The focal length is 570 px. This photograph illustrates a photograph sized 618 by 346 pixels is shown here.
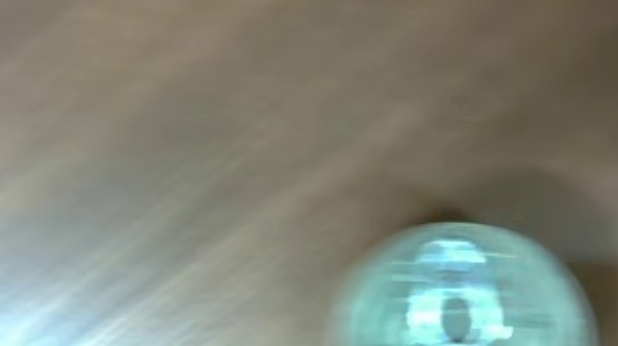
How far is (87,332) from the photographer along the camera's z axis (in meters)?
0.225

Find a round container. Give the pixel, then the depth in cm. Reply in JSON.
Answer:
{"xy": [462, 336], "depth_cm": 20.5}

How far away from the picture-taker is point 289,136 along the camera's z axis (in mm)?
217

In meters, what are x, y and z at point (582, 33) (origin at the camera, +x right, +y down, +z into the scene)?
(0.098, -0.050, 0.204)

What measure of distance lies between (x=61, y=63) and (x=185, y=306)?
0.111 metres

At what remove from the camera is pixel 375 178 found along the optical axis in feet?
0.697

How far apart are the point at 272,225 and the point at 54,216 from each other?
91 millimetres

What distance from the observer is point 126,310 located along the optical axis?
22.3cm

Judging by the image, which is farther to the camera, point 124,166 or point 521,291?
point 124,166

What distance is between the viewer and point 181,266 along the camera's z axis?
0.725 ft

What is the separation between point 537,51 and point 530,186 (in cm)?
4.9

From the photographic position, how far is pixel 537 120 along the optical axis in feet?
0.674

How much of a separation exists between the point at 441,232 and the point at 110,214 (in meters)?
0.130

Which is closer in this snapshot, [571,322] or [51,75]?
[571,322]

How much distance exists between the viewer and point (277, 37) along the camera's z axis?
21.9cm

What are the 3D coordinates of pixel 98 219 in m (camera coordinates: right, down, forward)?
(-0.085, 0.019, 0.226)

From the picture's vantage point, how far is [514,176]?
0.206 metres
